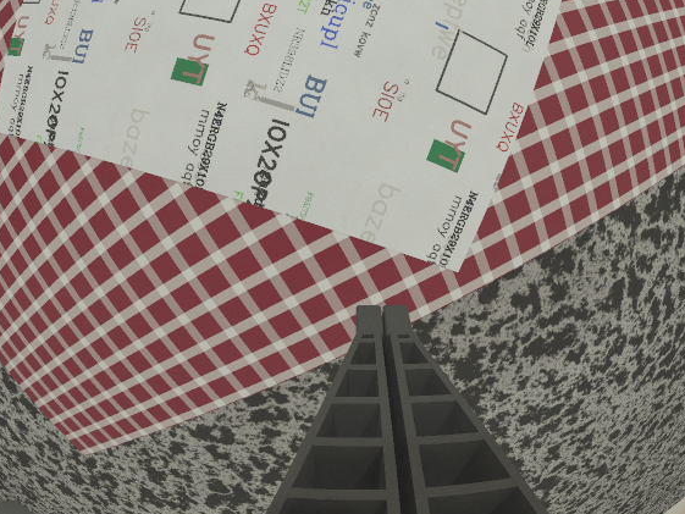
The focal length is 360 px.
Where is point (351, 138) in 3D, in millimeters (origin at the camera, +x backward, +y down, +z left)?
(-161, -55, -4)

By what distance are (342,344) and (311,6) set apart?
6.93 inches

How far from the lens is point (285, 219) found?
0.568 feet

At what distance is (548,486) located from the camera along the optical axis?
130.5cm

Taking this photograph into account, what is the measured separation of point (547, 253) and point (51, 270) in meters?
1.02

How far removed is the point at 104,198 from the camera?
0.534 ft

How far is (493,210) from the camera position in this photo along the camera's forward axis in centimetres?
17.6

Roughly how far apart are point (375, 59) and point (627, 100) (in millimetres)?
155

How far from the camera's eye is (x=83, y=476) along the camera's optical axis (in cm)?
115.0

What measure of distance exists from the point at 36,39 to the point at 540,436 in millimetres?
1616

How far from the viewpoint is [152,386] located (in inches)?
8.07

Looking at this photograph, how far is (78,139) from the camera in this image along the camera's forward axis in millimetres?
150

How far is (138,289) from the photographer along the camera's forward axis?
7.15 inches

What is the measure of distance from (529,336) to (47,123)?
1.14m

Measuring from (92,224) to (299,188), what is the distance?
0.391 feet

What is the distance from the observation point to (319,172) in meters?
0.17

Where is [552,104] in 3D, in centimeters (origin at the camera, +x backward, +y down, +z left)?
(-15.7, -8.2, -11.1)

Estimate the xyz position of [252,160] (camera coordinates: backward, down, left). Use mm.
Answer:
(-162, -45, 42)
